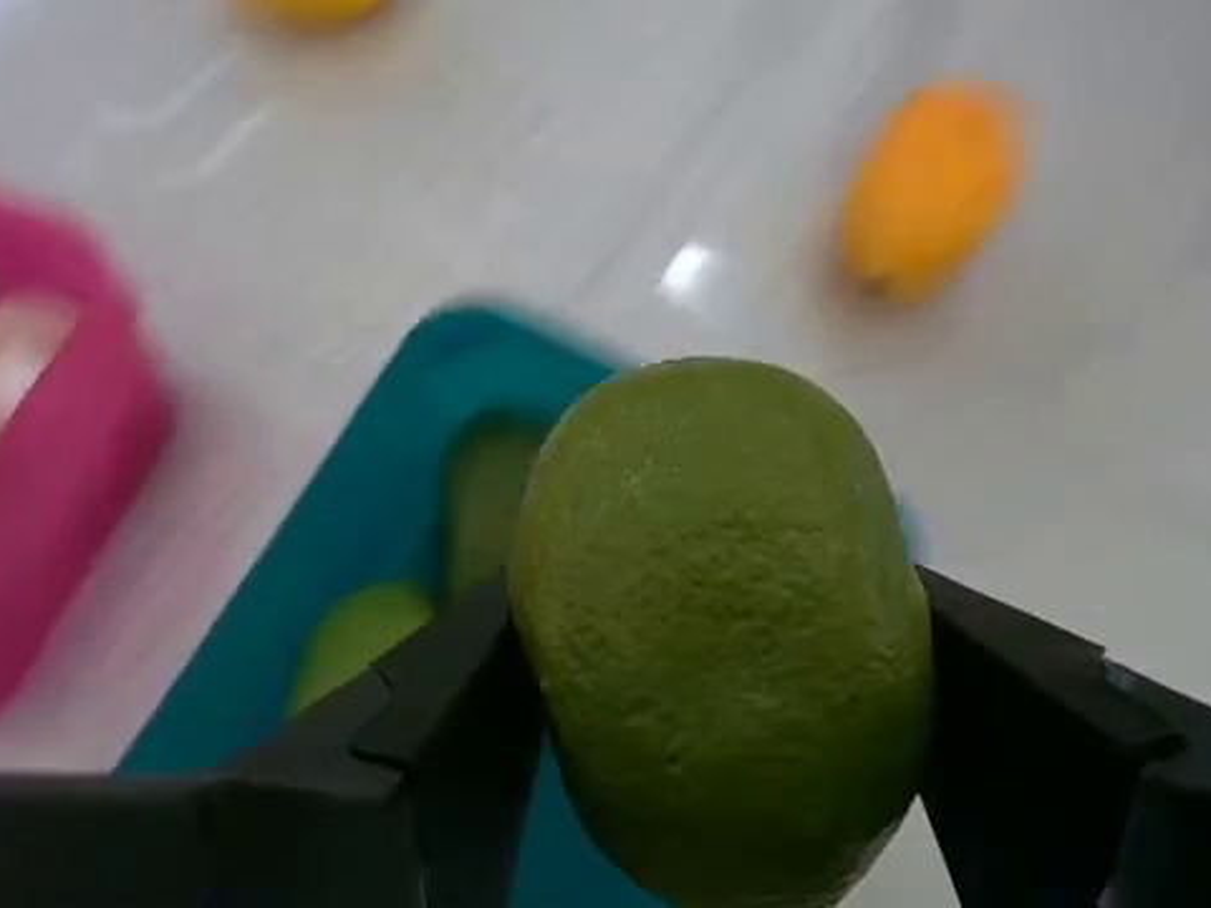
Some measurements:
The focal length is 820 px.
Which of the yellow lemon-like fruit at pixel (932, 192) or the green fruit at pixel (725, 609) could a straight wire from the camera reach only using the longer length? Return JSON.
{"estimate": "the yellow lemon-like fruit"}
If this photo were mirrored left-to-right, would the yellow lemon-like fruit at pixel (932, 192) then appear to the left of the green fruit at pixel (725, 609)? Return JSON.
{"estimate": "yes"}
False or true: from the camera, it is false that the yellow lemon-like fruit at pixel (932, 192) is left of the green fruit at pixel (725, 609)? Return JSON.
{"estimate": "true"}
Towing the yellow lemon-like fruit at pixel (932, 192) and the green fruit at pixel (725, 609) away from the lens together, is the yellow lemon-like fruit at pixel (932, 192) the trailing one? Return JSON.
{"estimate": "no"}
